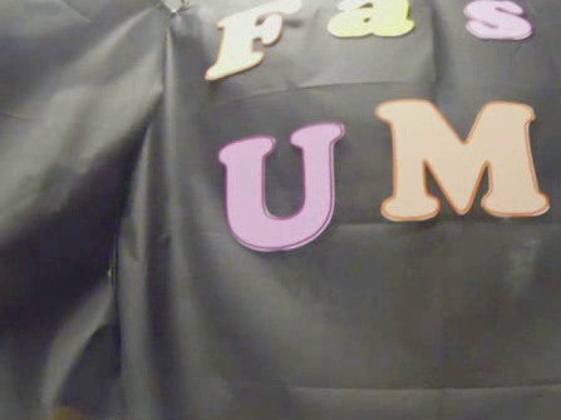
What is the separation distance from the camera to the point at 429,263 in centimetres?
76.2

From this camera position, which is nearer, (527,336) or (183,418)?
(527,336)

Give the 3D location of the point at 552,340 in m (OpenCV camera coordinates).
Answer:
(0.512, 0.275, 0.617)

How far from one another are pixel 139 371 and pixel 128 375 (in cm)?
3.4

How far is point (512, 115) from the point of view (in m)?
0.823

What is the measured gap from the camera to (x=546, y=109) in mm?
819

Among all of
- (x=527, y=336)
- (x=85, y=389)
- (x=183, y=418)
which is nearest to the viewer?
(x=527, y=336)

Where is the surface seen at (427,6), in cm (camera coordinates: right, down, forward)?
(35.6, -74.0, 107.2)

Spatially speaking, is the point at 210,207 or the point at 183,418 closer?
the point at 183,418

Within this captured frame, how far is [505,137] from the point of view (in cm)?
80.5

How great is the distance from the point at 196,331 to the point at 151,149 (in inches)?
21.99

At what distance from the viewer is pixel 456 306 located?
0.715 metres

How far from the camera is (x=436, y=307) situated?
72.8cm

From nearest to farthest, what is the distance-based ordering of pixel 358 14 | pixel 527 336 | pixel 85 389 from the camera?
pixel 527 336
pixel 85 389
pixel 358 14

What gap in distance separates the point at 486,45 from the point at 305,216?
71.6 centimetres

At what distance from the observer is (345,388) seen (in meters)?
0.731

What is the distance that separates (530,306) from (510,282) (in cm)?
6.9

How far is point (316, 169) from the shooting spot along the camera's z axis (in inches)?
36.37

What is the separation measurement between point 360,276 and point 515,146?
47.2cm

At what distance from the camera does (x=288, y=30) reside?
3.859ft

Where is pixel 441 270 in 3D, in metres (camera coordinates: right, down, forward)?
(0.312, 0.132, 0.750)

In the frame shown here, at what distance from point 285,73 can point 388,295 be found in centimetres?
73.0
